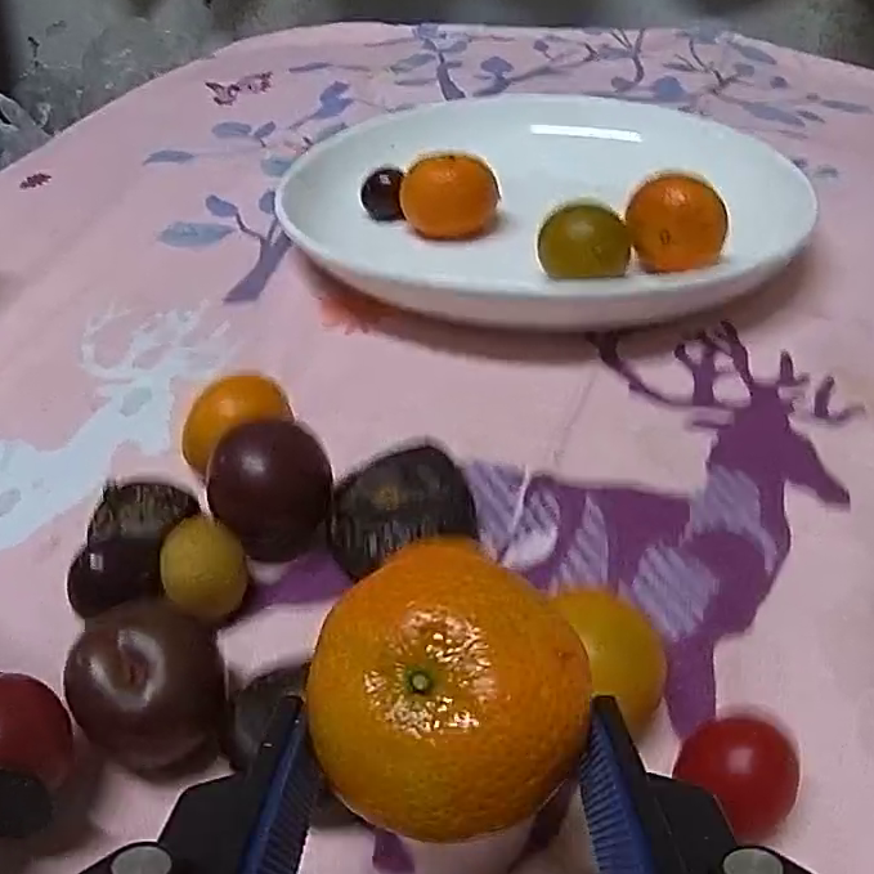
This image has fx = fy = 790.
For someone standing behind the camera and facing the same way, is the red cherry tomato at pixel (742, 758) to their left or right of the orange fruit at pixel (448, 677)?
[1] left
[2] right
Answer: 2
Once the image is turned upside down by a half-turn rotation, is the red cherry tomato at pixel (742, 758) on the left or right of the orange fruit at pixel (448, 677)?
[1] left
[2] right
Answer: 1
Is the claim 'the red cherry tomato at pixel (742, 758) is nearer the camera than the orange fruit at pixel (448, 677)' false?
[1] no
[2] yes
Answer: 2
Would a camera move just long enough to touch the red cherry tomato at pixel (742, 758) be too short to touch the orange fruit at pixel (448, 677)?
[1] yes
[2] no
Answer: 2
